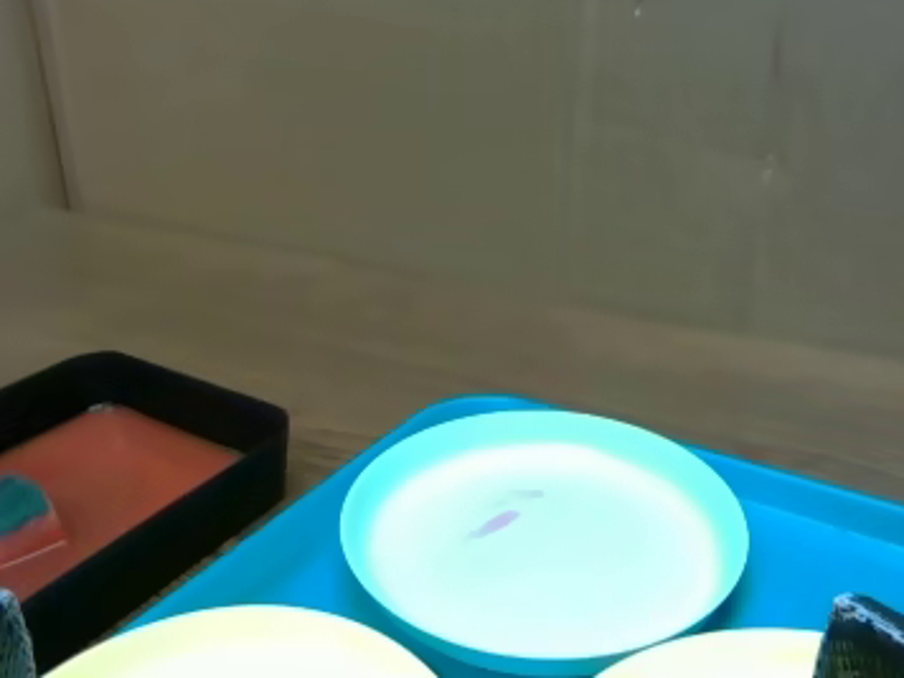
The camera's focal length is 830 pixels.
**Estimate the left/right move needed to align the gripper with the tray at 841,542. (in cm)**
right by 19.7

**What's the distance between the gripper's fingertips and the plate at 547,531? (in cm)**
31.7

**In the approach direction, what's the distance between the fingertips and the tray at 841,542? (in cm)**
24.0

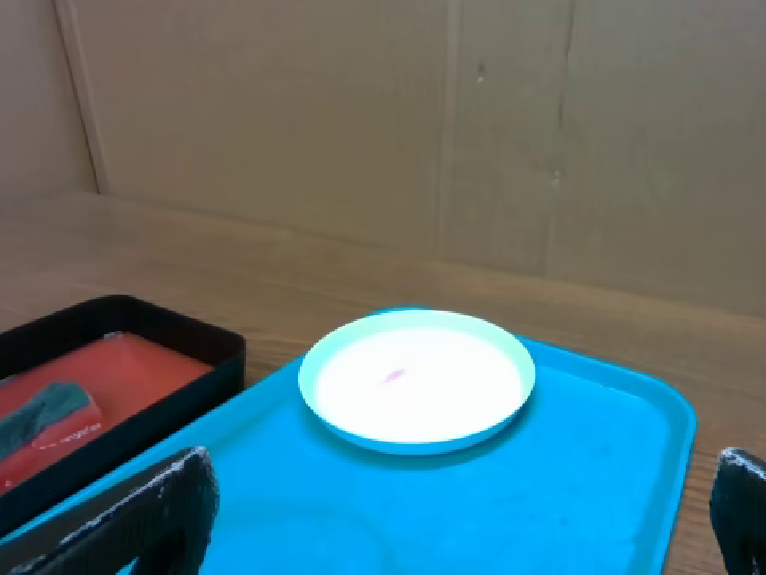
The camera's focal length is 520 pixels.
**Estimate the left/right move needed to align the gripper with the tray at 552,500. (in cm)**
right by 5.6

**In the approach direction, what's the distance between the fingertips and the tray at 552,500? (in cm)**
16.4

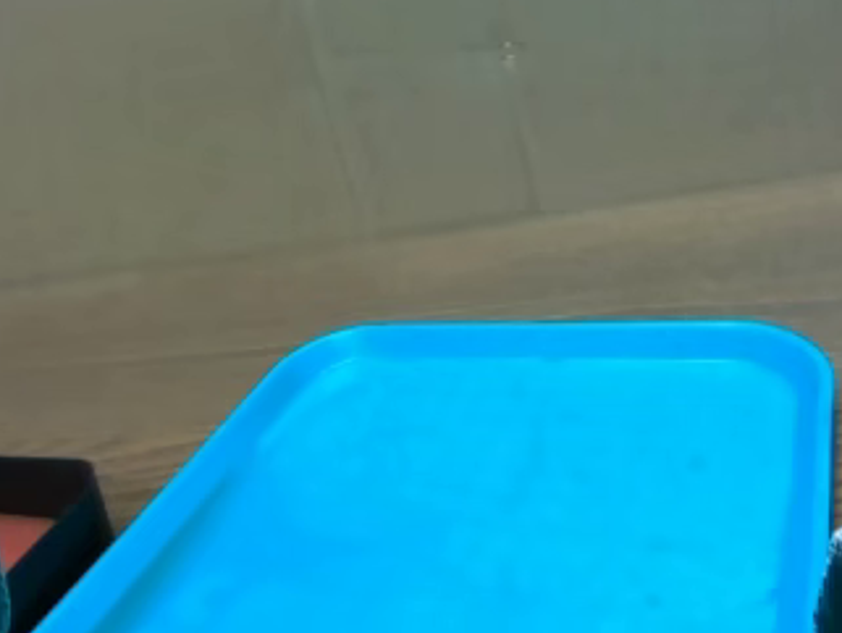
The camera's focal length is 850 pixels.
**Estimate the left/right move needed to align the gripper with the tray at 486,534. (in cm)**
right by 3.2

**In the approach direction, what's the distance between the fingertips and the tray at 486,534? (in cm)**
20.3

